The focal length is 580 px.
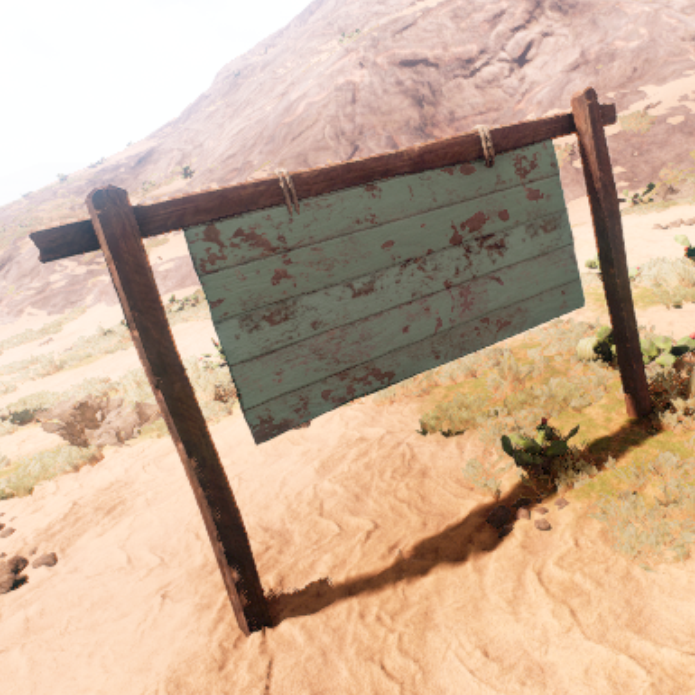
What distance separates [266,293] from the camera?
9.79 ft

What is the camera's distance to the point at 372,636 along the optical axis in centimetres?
283

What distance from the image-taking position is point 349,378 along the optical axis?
323 centimetres

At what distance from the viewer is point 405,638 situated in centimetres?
273

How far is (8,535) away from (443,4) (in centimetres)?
2880

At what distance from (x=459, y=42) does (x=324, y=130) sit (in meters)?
7.43

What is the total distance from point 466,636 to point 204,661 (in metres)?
1.27

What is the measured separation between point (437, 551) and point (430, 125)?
77.7 ft

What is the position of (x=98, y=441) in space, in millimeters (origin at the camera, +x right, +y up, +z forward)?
(-2516, -931, 6358)

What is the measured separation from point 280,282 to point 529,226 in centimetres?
166

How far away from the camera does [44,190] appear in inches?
1559

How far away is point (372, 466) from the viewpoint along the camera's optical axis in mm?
4535

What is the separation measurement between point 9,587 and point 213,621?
1.59m

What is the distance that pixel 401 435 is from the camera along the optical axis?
490 centimetres

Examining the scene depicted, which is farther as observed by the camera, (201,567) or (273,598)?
(201,567)

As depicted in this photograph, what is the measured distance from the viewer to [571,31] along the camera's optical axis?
22851mm

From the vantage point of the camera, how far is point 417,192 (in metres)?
3.22

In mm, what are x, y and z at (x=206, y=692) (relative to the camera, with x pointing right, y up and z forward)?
(-611, -1535, 2821)

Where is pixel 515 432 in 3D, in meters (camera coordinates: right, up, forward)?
(1.24, -0.61, 4.18)

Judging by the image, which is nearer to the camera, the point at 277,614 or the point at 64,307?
the point at 277,614

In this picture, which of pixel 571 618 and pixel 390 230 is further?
pixel 390 230

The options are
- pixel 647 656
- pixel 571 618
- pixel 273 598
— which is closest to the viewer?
pixel 647 656

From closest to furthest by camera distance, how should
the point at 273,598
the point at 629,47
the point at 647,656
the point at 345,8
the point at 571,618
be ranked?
1. the point at 647,656
2. the point at 571,618
3. the point at 273,598
4. the point at 629,47
5. the point at 345,8
